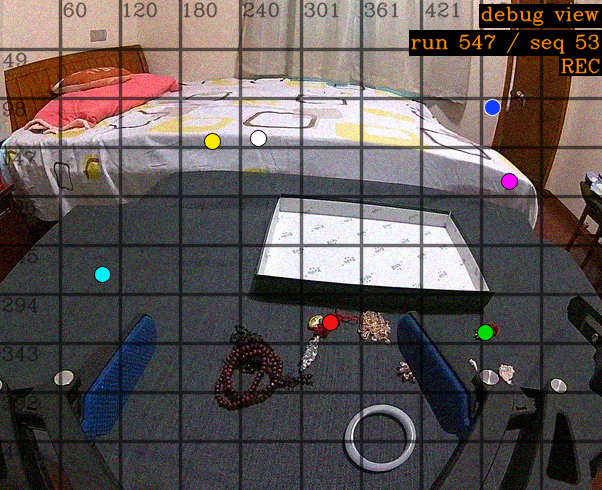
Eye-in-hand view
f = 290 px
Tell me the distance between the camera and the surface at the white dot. Somewhere near 68.8 cm.
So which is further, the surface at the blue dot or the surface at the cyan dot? The surface at the blue dot, it's more distant.
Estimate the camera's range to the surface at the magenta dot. Roughly 65.2 cm.
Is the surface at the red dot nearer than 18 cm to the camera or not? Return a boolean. False
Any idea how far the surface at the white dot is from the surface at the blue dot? Best guess: 210.4 cm.
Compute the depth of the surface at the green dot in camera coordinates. About 31.4 cm.
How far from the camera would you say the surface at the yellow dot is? About 69.7 cm from the camera.
